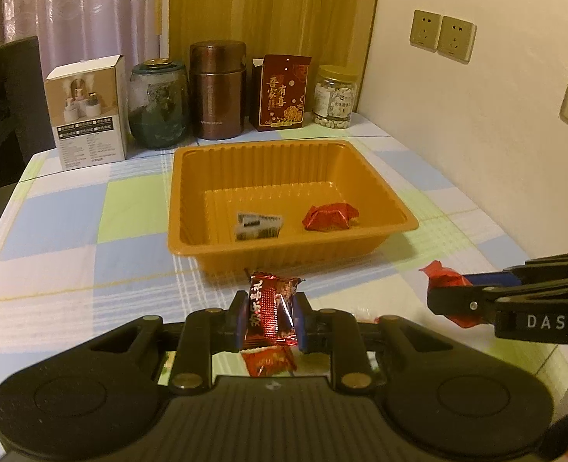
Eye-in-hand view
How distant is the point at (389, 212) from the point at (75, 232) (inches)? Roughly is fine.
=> approximately 17 in
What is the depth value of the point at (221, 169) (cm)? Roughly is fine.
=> approximately 41 cm
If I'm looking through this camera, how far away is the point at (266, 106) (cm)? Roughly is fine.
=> approximately 56 cm
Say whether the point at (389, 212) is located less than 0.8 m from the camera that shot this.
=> yes
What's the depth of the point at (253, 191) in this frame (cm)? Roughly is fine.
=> approximately 43 cm
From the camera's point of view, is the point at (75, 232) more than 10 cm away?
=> yes
